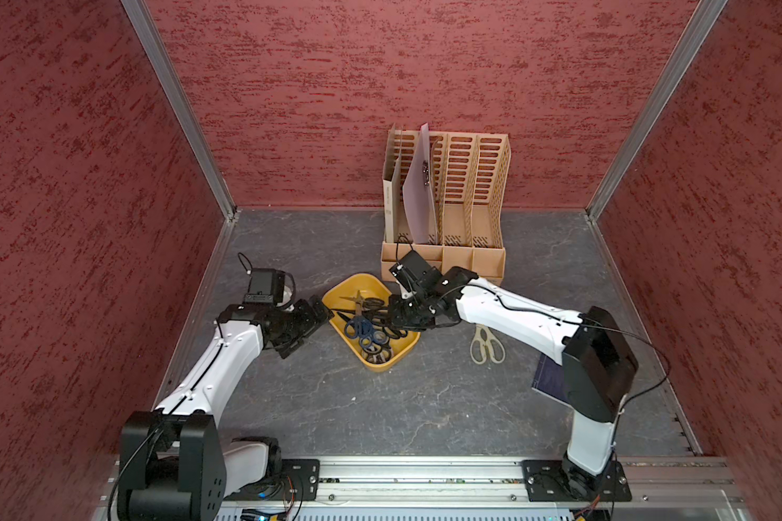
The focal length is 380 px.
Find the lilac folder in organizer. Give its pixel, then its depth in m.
(422, 222), 1.099 m
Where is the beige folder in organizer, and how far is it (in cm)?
(390, 222), 96.3 cm
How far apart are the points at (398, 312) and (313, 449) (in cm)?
33.9
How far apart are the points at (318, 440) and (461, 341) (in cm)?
39.8
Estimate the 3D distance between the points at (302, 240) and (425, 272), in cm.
57.5
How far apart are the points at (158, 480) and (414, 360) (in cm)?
58.3
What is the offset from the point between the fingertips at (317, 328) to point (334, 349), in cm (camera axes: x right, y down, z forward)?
2.8, 6.6, 6.5
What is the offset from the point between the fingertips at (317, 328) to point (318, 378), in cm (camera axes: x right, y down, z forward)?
-0.2, 12.1, 2.1
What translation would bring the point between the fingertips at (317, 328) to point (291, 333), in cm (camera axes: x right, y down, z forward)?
-2.5, -2.0, -12.7
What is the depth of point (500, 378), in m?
0.895
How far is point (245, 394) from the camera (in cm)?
86.7
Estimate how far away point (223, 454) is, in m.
0.452
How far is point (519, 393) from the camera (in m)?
0.870
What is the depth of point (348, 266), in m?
1.100
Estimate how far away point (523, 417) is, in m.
0.841
